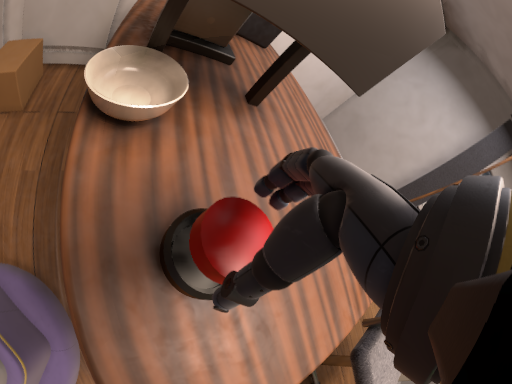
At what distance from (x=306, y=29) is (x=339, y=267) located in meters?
0.404

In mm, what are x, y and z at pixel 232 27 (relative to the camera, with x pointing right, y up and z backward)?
(-58, 403, -372)

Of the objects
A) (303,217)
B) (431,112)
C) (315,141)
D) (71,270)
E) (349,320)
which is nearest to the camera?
(303,217)

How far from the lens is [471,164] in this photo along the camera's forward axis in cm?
114.2

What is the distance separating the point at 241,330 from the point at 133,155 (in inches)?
9.68

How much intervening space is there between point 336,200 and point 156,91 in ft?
1.005

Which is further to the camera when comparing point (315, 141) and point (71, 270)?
point (315, 141)

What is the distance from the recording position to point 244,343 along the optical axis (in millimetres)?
188

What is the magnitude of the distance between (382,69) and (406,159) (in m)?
2.377

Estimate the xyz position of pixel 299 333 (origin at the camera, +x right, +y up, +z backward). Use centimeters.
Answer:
(6.4, -20.7, -23.8)

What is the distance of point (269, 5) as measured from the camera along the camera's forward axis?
132 mm

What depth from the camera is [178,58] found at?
345 millimetres

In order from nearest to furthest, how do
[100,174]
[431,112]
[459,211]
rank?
[459,211]
[100,174]
[431,112]

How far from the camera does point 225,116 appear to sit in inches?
13.73

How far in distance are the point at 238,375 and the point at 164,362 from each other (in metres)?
0.089

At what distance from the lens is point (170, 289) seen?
0.571 feet

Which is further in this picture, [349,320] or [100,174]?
[349,320]

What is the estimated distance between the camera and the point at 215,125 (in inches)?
12.66

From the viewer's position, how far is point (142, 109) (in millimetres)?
184

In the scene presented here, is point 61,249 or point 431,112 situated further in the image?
point 431,112

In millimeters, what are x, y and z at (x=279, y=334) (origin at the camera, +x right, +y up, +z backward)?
(32, -191, -220)

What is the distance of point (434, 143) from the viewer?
164.7 centimetres

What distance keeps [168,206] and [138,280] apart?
0.296 feet
